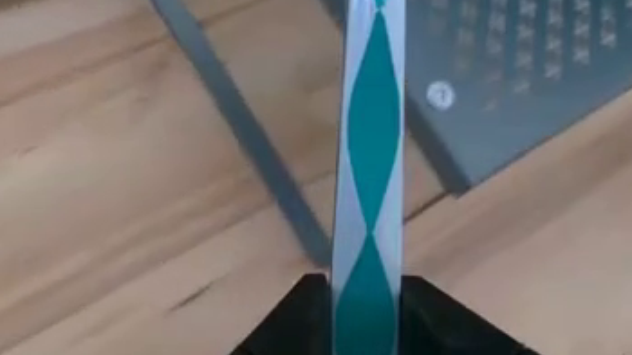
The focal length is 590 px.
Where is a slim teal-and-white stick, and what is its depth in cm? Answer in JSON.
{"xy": [369, 184], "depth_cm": 10.1}
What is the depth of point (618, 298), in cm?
36.5
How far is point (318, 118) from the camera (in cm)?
34.5
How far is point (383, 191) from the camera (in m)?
0.10
